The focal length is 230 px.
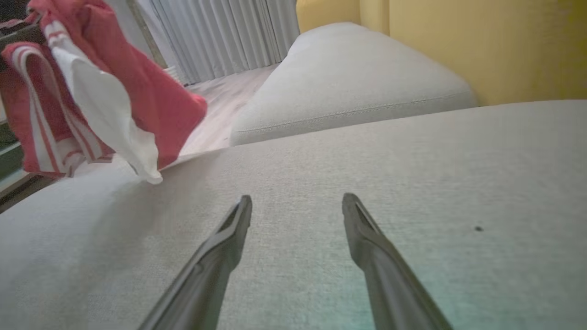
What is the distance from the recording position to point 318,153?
262mm

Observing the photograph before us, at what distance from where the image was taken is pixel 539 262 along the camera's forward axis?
0.384ft

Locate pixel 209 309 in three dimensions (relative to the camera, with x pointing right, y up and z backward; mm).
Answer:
(-24, -36, -63)

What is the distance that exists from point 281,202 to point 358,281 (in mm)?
94

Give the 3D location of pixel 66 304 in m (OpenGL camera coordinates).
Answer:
(-0.178, -0.095, -0.167)

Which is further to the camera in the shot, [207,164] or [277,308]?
[207,164]

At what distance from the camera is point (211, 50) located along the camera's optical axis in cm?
334.7

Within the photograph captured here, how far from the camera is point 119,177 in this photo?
35.1 centimetres

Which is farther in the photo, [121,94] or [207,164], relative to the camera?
[207,164]

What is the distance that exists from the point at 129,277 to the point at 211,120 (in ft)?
5.952

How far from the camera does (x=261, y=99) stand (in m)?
0.602

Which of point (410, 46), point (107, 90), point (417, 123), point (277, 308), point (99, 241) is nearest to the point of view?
point (277, 308)

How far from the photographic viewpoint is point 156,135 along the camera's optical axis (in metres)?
0.247

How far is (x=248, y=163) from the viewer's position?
0.921ft

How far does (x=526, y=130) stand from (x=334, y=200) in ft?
0.699

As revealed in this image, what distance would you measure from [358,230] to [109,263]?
0.717 ft

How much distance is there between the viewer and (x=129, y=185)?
312mm
